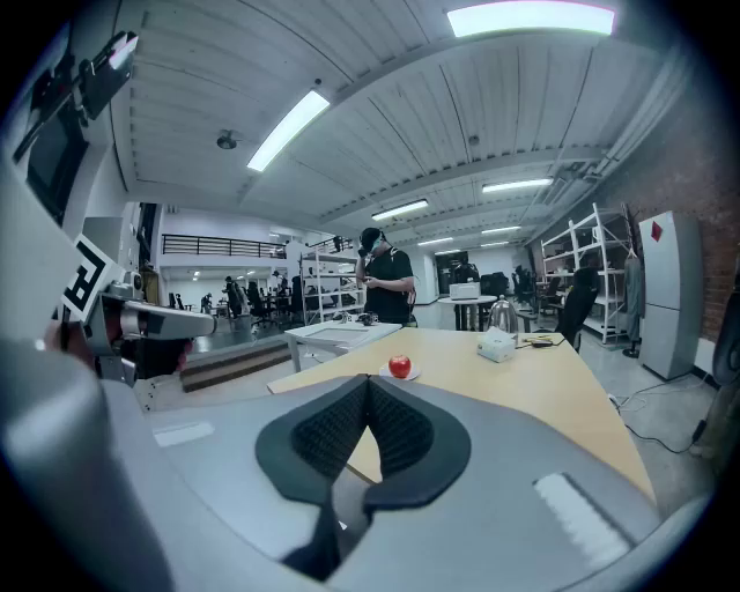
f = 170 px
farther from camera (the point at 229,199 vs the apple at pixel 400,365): the point at 229,199
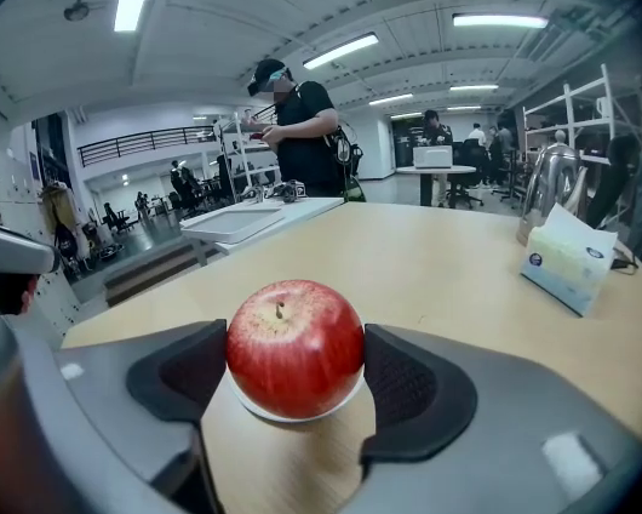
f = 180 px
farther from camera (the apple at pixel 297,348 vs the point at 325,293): the point at 325,293
